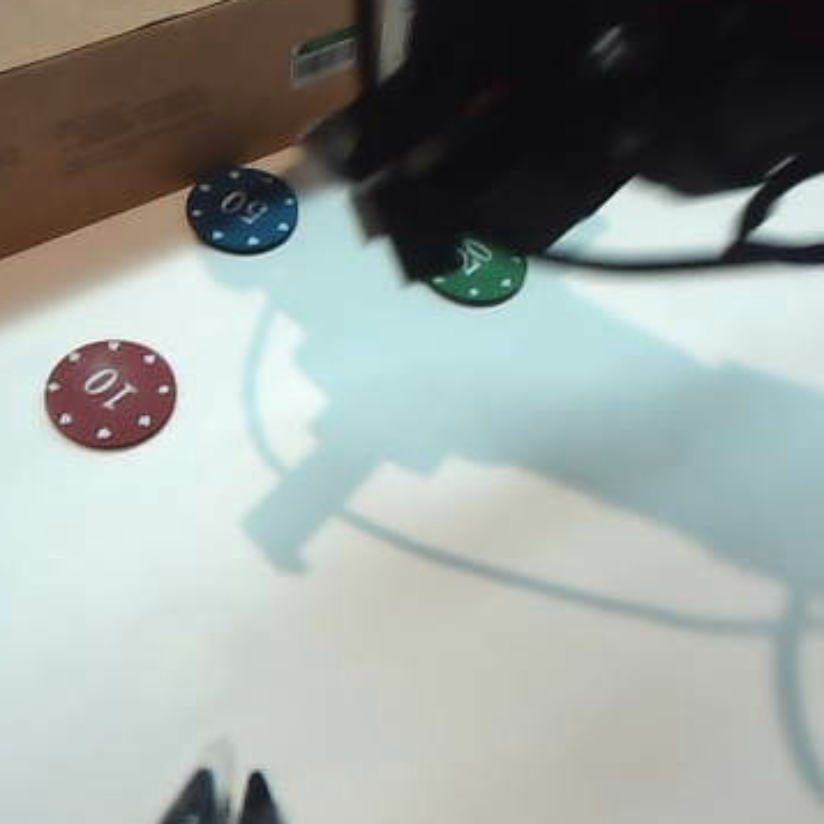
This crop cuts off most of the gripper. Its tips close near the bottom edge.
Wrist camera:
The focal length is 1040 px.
the red chip located at (111, 393) side-to-side offset from the jaws - Left by 5.7 centimeters.
approach-axis distance from the jaw tips to the red chip located at (111, 393) - 20.7 centimeters.
jaw tip to the green chip located at (481, 271) distance - 27.4 centimeters.
